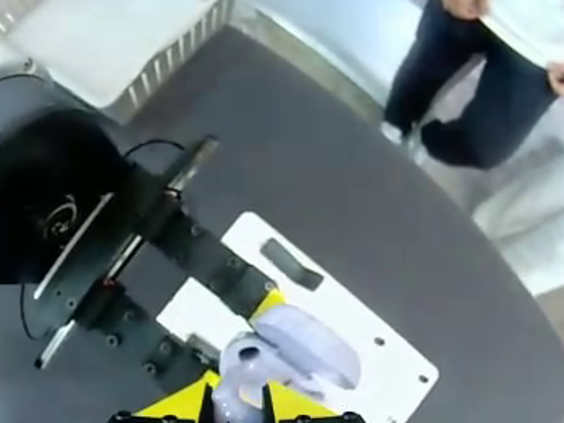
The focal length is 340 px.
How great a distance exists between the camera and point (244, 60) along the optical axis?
38.6 centimetres

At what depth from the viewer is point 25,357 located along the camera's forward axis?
10.97 inches

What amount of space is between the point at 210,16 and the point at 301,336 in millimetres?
362

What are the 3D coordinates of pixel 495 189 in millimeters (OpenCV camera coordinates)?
(868, -120, 1203)

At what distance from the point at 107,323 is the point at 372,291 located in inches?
11.27

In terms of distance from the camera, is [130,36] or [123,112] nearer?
[123,112]

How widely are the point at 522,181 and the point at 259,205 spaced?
0.90m

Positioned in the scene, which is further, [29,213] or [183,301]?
[183,301]

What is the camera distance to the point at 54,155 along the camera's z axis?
82mm

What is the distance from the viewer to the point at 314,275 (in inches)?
12.13

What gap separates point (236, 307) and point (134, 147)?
0.28 meters

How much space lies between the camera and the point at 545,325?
38.0cm

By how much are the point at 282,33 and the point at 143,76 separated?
115.2 centimetres

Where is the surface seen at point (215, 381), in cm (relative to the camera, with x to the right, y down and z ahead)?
(-2.6, 6.8, 12.4)

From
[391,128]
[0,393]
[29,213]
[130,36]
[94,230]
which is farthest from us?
[391,128]

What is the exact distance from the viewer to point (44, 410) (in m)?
0.27

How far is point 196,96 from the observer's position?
14.48 inches

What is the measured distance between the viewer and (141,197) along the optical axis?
13.0cm

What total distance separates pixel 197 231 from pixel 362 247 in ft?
0.83

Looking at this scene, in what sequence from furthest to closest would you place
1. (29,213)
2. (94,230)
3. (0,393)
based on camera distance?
1. (0,393)
2. (94,230)
3. (29,213)

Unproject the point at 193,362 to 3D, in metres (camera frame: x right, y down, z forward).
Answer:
(-0.036, 0.061, 0.127)

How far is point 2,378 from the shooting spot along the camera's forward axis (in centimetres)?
26.6

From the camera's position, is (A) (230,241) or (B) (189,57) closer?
(A) (230,241)
